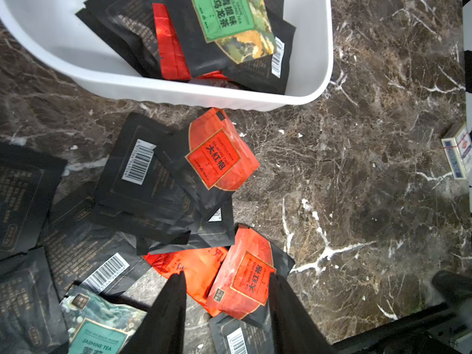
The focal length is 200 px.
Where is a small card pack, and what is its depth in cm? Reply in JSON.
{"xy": [457, 148], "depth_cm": 38.3}
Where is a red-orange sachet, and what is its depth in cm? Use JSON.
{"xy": [242, 284], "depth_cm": 20.4}
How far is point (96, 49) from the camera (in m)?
0.169
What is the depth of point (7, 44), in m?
0.151
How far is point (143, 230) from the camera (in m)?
0.163
